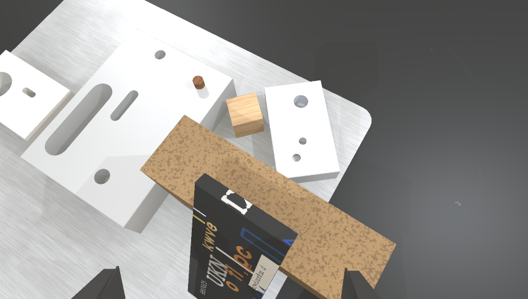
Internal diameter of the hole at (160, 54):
0.010 m
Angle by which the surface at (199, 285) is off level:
66 degrees
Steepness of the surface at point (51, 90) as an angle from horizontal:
0 degrees
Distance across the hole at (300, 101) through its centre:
0.013 m
